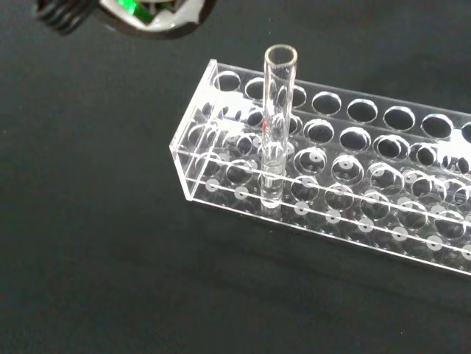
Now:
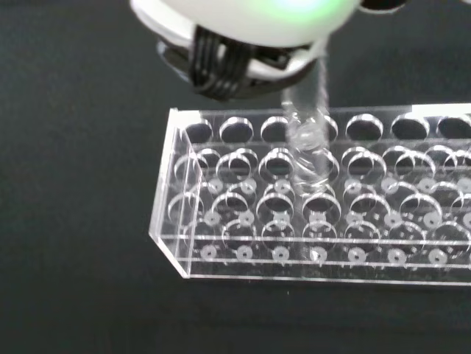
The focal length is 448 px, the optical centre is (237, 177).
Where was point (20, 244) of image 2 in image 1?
[62, 143]
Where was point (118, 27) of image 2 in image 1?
out of view
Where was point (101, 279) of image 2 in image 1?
[121, 186]
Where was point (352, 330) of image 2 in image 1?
[314, 272]
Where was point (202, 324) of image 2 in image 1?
[194, 239]
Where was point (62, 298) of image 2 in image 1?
[86, 192]
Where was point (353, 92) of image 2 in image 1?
[371, 86]
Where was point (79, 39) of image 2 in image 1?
out of view
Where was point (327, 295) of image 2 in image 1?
[301, 241]
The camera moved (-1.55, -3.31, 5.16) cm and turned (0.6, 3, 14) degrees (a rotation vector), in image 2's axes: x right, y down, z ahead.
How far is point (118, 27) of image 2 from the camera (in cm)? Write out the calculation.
Same point in image 1: out of view, so can't triangulate
Depth by eye ≈ 41.9 cm
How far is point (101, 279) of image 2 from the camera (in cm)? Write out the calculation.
Same point in image 1: (121, 186)
Lens distortion: small
With the camera's turn undone = (121, 186) rotated by (-0.6, -3, -14) degrees = (102, 222)
Disparity in y = 222 − 279 = -57 px
Pixels from centre = 222 − 177 = 45 px
Depth = (focal length × move down − pixels from centre × move ahead) / disparity = (448 × (-3.31) − 45 × 5.16) / (-57) = (-1482.88 − 232.2) / (-57) = -1715.08 / (-57) = 30.1 cm
